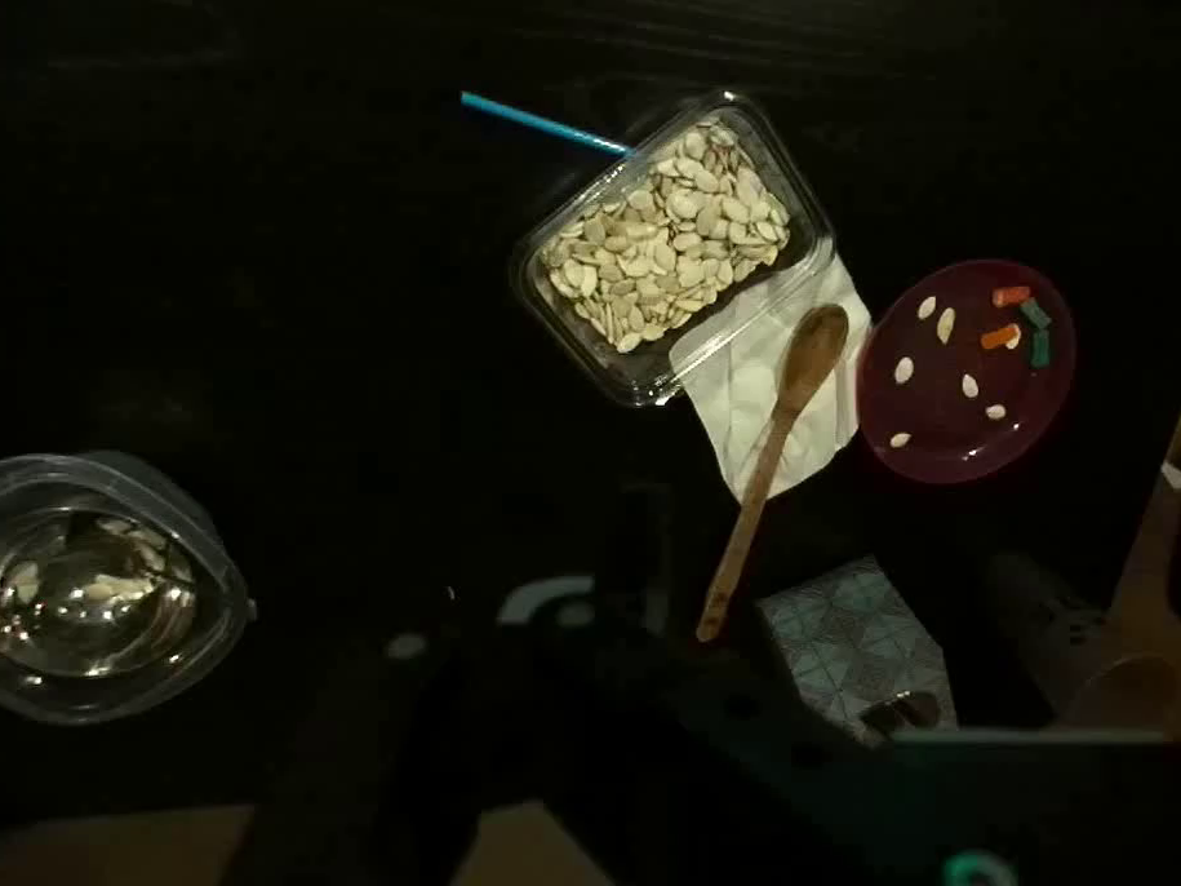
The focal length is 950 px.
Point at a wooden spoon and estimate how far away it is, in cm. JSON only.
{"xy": [812, 358], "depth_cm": 70.9}
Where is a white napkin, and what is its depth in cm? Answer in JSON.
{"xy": [741, 388], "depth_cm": 70.6}
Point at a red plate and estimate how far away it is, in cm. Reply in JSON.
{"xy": [936, 439], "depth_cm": 78.3}
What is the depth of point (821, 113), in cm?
64.0
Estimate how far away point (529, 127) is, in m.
0.59
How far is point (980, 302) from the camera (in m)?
0.74
